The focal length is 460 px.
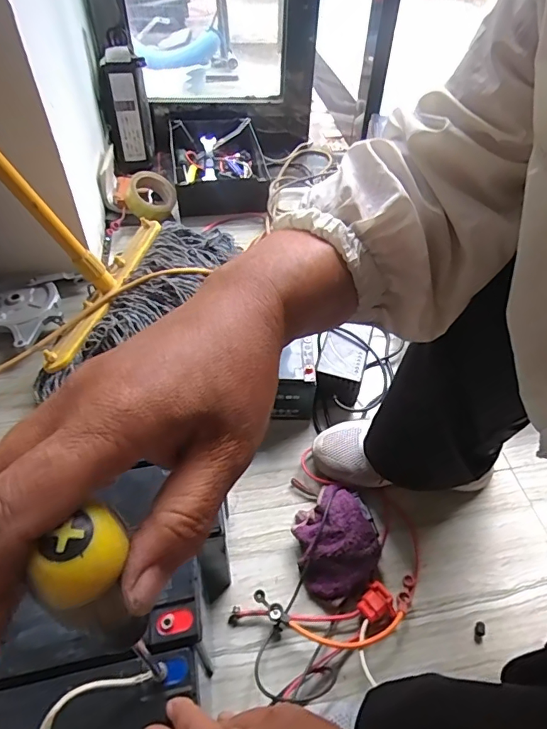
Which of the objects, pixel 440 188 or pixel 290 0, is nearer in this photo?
pixel 440 188

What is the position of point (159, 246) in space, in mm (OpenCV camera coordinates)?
(-207, -216, 831)

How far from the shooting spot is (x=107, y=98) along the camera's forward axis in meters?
1.10

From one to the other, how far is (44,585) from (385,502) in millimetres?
532

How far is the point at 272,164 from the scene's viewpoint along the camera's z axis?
1.21 m

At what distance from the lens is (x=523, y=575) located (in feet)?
1.84

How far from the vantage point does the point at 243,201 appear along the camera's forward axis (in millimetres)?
1042

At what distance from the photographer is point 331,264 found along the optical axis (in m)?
0.23

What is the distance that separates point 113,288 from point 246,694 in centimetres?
59.1

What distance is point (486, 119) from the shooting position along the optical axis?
234mm

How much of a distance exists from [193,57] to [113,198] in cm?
123.1

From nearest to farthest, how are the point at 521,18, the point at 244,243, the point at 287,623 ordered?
1. the point at 521,18
2. the point at 287,623
3. the point at 244,243

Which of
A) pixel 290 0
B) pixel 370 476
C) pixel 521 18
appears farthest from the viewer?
pixel 290 0

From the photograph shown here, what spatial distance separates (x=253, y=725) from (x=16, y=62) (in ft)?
3.16

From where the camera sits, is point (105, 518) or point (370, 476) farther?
point (370, 476)

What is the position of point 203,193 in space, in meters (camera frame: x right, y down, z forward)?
(-0.155, -0.381, 1.004)

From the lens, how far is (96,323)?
72.3 centimetres

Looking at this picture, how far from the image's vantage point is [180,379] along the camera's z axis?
167 mm

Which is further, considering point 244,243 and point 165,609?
point 244,243

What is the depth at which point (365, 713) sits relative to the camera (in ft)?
1.31

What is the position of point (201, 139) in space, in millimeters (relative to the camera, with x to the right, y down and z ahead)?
(-190, -598, 1186)

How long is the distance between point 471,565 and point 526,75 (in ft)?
1.77

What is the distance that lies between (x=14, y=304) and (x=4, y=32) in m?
0.42
